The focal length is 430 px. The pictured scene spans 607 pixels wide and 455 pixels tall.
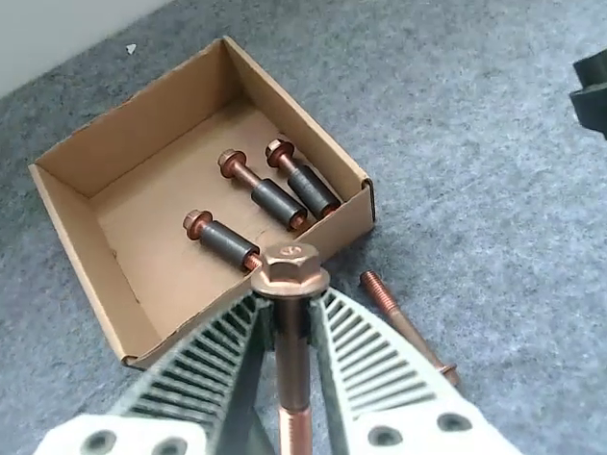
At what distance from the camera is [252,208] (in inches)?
11.37

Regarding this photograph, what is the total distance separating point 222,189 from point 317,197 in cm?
7.4

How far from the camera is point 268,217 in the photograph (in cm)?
28.3

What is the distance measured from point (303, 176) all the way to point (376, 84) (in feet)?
0.319

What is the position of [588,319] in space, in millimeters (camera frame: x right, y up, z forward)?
(145, -47, 221)

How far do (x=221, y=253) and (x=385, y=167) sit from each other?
0.387ft

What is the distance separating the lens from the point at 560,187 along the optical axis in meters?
0.254

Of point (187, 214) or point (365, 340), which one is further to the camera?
point (187, 214)

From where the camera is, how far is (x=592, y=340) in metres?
0.216

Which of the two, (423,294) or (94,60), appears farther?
(94,60)

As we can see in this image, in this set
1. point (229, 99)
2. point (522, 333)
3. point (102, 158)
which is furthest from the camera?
point (229, 99)

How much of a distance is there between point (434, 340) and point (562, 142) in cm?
14.6

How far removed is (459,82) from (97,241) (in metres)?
0.263

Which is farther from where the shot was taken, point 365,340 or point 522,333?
point 522,333

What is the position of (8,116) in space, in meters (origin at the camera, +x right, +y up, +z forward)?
(-0.257, 0.096, 0.380)

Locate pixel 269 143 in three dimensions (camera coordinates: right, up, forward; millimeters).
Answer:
(-24, 60, 310)

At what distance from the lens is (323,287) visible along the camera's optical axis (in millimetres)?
115

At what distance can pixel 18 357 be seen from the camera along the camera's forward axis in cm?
27.6

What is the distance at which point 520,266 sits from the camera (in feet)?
0.782

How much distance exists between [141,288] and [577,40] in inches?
13.15

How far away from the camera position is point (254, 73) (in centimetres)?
27.7

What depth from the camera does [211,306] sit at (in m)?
0.209

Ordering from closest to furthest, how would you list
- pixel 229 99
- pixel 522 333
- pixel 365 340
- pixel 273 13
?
1. pixel 365 340
2. pixel 522 333
3. pixel 229 99
4. pixel 273 13
